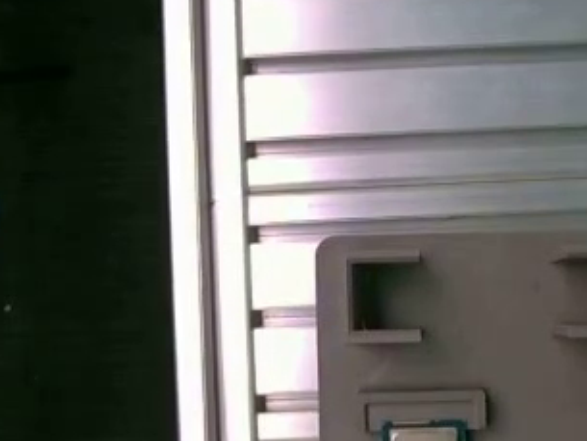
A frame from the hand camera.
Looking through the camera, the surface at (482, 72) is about 14.2 inches away.
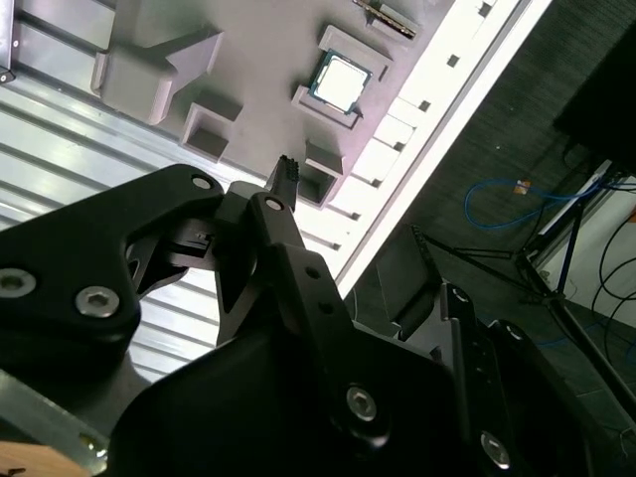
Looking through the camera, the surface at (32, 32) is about 11.9 inches away.
